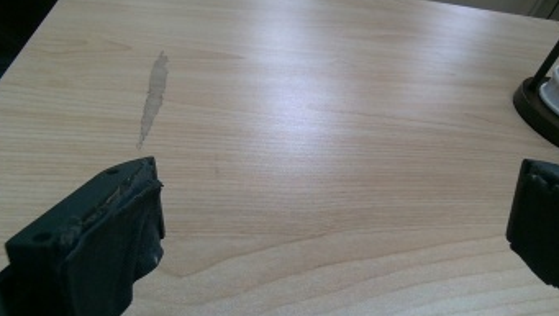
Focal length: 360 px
The spot at (107, 136) has a depth from the camera of 172 mm.
Seen from the camera, the spot at (354, 154) lies at a depth of 191 mm.
The distance between the lens and the spot at (322, 298) is 127 mm.
Looking through the camera, the spot at (454, 166) is about 198 mm away.
The photo places the spot at (523, 89) at a depth of 265 mm.
